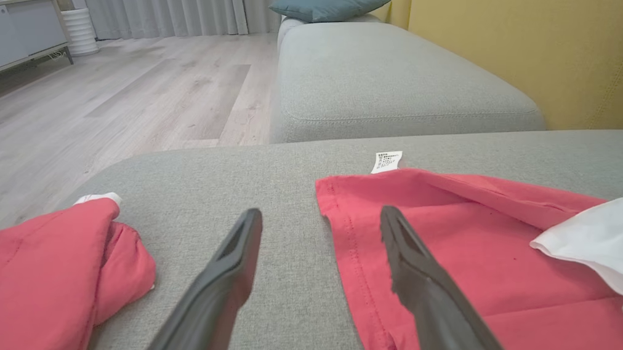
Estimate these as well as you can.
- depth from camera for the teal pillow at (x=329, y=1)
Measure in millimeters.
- 1515 mm
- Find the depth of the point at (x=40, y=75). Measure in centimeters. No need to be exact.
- 218 cm
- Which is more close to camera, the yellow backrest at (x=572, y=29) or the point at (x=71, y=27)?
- The yellow backrest at (x=572, y=29)
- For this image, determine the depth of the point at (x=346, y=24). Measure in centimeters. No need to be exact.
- 137 cm
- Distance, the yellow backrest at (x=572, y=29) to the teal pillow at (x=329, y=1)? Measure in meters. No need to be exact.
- 1.18 m
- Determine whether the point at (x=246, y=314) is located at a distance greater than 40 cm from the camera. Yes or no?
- No
